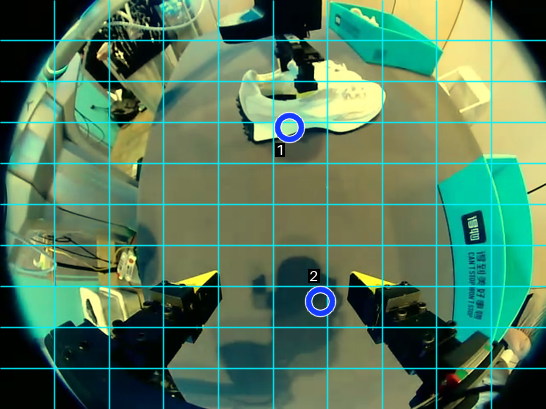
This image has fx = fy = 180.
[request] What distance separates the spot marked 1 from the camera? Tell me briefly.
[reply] Depth: 0.29 m.
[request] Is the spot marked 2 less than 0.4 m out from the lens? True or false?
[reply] true
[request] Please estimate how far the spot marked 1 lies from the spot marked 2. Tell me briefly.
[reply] It comes to 0.29 m.
